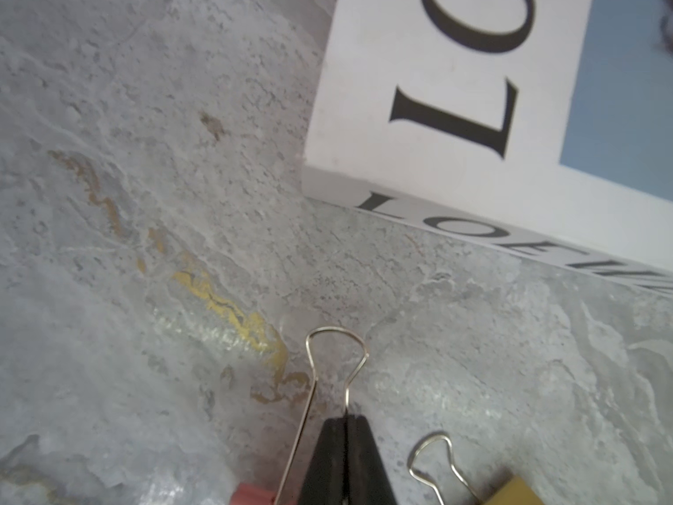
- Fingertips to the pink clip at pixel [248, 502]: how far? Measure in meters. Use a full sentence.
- The pink clip at pixel [248, 502] is located 0.044 meters from the end effector's fingertips.
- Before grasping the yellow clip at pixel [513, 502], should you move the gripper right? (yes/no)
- yes
